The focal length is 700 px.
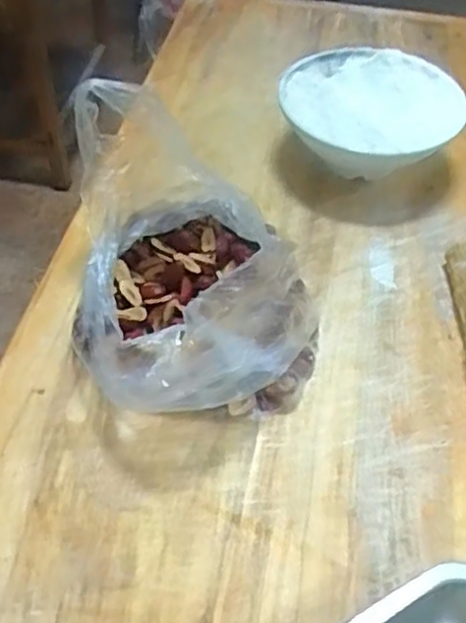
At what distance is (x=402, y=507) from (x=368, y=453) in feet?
0.168

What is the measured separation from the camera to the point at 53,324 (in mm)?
653

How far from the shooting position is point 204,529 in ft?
1.733

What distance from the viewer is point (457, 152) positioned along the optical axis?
0.847 m

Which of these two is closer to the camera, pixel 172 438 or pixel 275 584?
pixel 275 584

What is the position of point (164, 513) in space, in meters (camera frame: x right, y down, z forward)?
(-0.053, 0.156, 0.534)

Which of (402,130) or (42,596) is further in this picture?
(402,130)

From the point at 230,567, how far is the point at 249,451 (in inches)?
3.91

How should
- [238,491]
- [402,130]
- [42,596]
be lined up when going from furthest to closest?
[402,130]
[238,491]
[42,596]

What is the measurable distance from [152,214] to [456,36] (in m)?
0.612

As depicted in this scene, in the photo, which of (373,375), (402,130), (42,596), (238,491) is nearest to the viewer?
(42,596)

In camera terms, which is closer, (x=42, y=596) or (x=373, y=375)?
(x=42, y=596)

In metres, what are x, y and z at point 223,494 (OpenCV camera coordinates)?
(-0.008, 0.144, 0.548)

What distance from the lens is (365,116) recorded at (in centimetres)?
73.9

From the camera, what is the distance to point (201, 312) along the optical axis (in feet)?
1.652

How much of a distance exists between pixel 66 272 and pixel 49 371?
11.8cm

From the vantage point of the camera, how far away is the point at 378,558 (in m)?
0.519

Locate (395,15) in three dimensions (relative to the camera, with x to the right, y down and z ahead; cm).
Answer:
(24.5, -44.7, 107.8)

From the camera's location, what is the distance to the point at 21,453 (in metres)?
0.565

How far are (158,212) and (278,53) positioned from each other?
0.470 meters

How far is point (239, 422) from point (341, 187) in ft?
1.104

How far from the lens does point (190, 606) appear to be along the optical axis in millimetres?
489

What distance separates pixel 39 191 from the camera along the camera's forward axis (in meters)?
2.176
